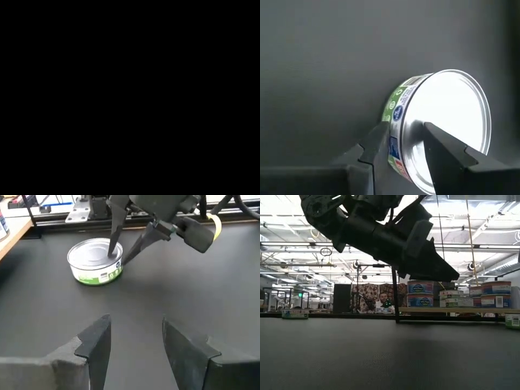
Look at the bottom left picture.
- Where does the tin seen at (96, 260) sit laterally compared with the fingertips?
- 4.5 cm to the left
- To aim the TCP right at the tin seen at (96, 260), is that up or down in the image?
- up
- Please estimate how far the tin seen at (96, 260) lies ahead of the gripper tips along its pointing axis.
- about 16.1 cm
